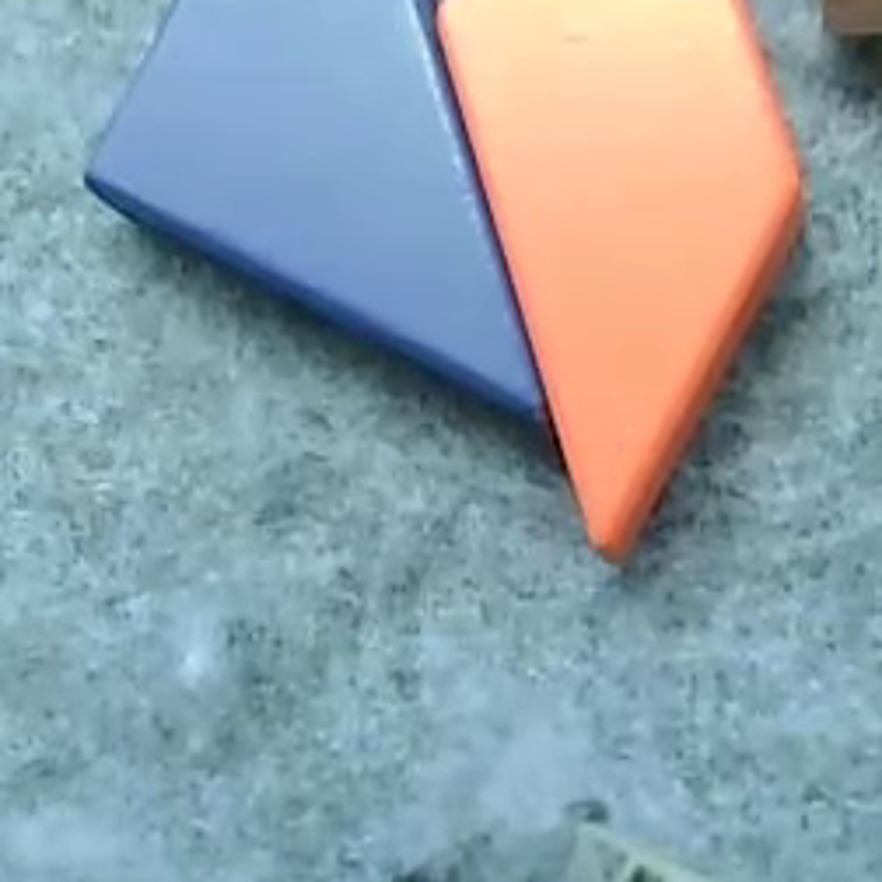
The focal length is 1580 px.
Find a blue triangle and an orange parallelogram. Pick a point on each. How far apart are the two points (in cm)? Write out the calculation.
Blue triangle: at (285, 138), depth ≈ 13.7 cm
Orange parallelogram: at (610, 78), depth ≈ 13.2 cm
Offset across the image ≈ 2.8 cm
Depth offset = 13.7 - 13.2 = 0.5 cm
Distance = √(offset across the image² + depth offset²) = √(2.8² + 0.5²) = 2.8 cm
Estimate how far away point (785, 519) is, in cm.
13.7
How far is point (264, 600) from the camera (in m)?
0.144
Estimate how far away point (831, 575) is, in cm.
13.7
